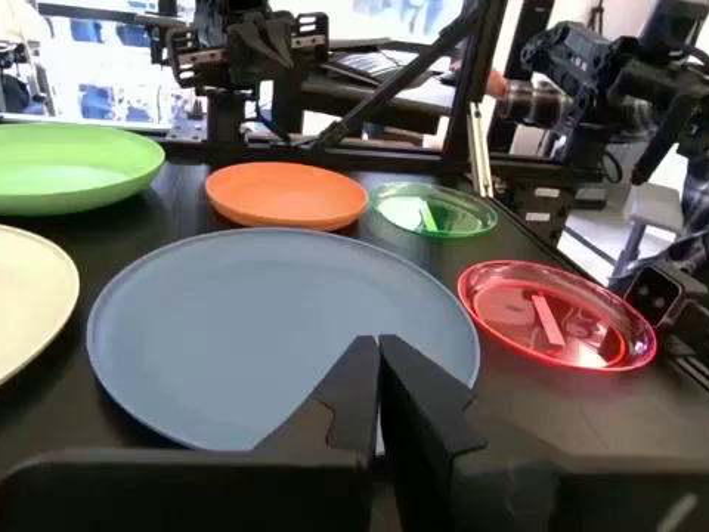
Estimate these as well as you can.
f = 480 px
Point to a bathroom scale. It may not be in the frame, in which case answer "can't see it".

can't see it

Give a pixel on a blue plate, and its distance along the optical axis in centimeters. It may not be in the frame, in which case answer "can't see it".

[268, 325], 34.9 cm

